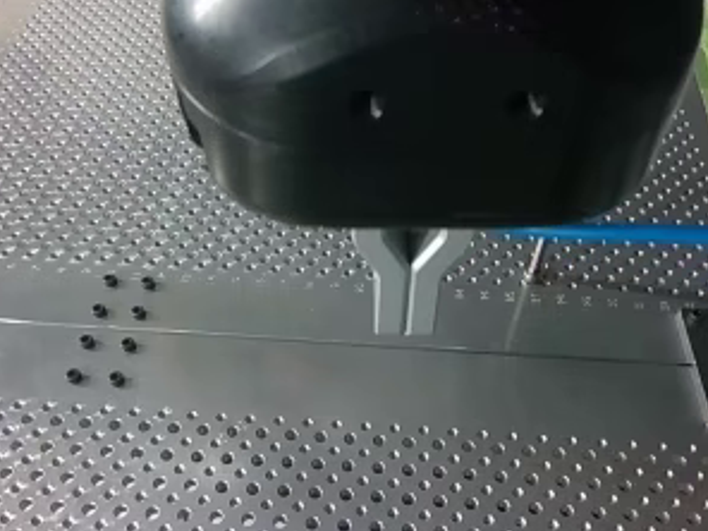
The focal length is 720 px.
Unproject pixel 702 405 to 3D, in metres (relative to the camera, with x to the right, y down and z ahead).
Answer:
(0.245, 0.099, 0.513)

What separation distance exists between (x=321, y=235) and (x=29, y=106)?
34.0 cm

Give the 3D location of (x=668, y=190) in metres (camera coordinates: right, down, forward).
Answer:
(0.285, -0.068, 0.664)

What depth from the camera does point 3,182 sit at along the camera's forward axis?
0.65 metres

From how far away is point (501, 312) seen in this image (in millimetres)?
566

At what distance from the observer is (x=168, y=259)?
0.59 m

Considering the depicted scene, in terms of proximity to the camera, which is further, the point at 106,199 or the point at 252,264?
the point at 106,199

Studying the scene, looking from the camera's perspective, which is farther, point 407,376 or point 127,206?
point 127,206

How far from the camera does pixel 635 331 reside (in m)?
0.56

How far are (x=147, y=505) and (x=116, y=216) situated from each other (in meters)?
0.27

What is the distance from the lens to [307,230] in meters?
0.62

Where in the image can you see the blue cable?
(673, 235)

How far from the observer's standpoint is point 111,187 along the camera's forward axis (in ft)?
2.14

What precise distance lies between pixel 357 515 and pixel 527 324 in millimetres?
203

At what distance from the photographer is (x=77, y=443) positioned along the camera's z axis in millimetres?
482

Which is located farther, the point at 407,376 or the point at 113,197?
the point at 113,197

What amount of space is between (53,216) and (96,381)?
0.18m

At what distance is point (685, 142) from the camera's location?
710 millimetres
